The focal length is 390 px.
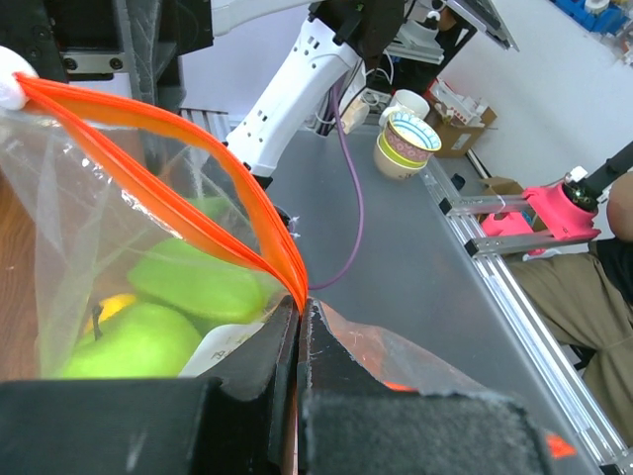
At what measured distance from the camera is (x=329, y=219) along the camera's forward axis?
2.348ft

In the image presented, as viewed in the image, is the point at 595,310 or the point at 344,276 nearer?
the point at 344,276

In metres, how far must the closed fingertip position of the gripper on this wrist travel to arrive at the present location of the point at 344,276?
0.500

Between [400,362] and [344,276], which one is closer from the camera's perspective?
[400,362]

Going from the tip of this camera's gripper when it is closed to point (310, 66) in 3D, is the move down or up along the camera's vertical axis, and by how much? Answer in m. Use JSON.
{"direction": "up", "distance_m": 0.225}

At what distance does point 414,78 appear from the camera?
146.8 cm

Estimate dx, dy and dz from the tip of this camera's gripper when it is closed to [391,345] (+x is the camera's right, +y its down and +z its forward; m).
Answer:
(0.107, 0.128, 0.411)

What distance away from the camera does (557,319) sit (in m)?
0.916

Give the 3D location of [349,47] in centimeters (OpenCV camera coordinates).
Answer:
(3.0, -21.5, 42.7)

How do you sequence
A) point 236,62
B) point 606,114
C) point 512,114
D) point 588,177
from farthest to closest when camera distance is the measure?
point 512,114 > point 606,114 > point 588,177 > point 236,62

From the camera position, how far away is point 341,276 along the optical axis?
643mm

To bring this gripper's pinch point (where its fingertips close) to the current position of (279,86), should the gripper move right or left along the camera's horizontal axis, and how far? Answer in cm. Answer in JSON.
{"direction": "left", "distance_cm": 4.4}

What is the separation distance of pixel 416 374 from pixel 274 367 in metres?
0.508

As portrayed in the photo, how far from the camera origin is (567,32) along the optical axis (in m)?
2.148

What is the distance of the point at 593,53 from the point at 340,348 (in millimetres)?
2651

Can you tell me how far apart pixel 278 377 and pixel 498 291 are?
772 mm

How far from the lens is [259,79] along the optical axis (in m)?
0.756

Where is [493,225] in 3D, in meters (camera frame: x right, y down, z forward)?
(0.383, -0.035, 0.864)

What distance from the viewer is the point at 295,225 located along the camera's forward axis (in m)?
0.678

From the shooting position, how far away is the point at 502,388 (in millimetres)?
620

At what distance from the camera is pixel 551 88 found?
2.260 metres

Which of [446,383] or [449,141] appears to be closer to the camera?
[446,383]

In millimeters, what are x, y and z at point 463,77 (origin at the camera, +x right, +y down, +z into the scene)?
(1008, -1169, 2746)

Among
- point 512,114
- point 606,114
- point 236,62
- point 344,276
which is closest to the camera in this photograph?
point 344,276

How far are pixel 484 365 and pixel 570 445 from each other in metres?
0.171

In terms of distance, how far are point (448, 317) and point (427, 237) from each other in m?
0.176

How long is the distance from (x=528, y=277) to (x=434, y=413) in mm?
1031
